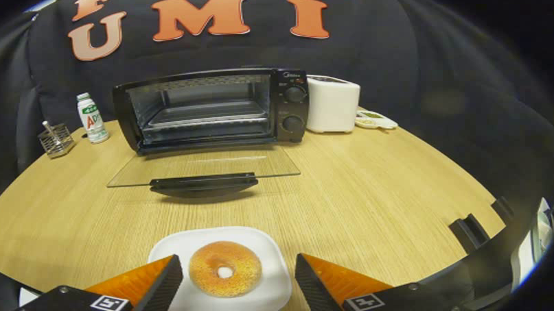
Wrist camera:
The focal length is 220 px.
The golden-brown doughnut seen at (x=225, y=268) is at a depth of 7.0 inches.
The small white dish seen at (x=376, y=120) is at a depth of 24.5 inches.
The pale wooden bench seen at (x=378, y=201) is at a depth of 12.1 inches.
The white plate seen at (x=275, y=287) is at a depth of 6.9 inches.
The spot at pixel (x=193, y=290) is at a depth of 6.4 inches.
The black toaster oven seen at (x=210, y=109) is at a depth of 19.4 inches.
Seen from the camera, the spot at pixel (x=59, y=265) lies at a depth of 5.4 inches.
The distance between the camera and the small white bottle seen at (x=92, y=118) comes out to 18.1 inches.
